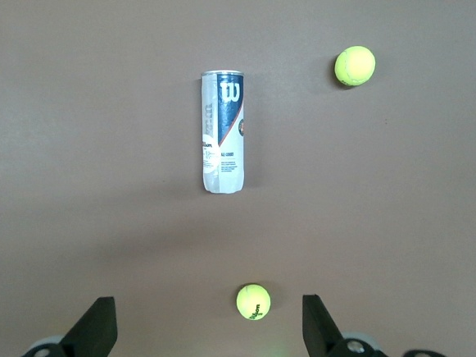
Distance and direction, both horizontal and vertical, from the gripper's aim to the can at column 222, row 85 in inches? Tell me briefly.

Go 0.0 inches to the right and 7.1 inches up.

How far forward along the gripper's pointing direction does the can sit relative to the gripper's fingertips in inches? Tell me briefly.

Still 15.1 inches.

